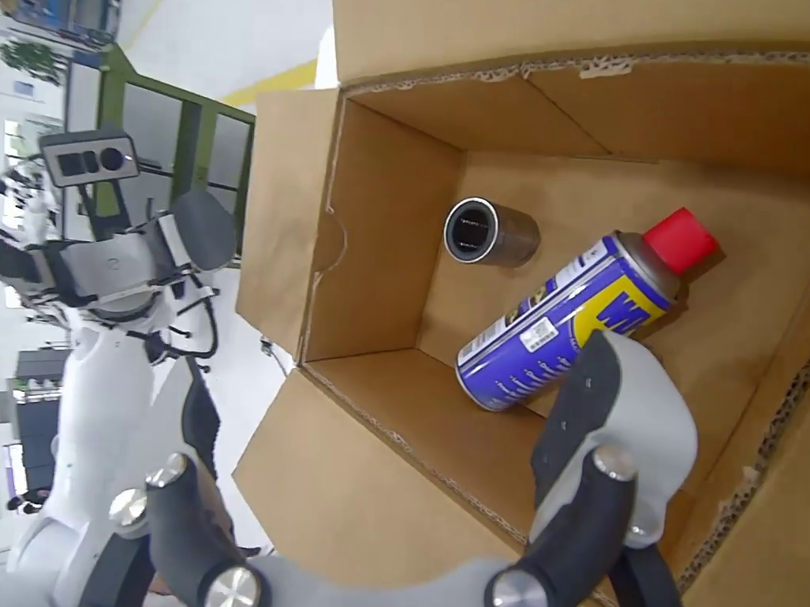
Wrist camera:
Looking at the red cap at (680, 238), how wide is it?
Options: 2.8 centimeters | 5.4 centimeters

2.8 centimeters

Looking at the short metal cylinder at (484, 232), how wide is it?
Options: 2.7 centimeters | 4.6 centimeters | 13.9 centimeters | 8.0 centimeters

4.6 centimeters

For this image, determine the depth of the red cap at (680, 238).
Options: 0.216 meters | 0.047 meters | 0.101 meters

0.216 meters

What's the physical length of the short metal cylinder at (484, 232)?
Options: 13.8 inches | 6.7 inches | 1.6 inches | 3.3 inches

3.3 inches

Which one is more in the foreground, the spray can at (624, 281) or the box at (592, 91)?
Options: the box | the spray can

the box

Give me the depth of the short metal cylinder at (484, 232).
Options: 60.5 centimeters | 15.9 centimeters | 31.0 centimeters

31.0 centimeters

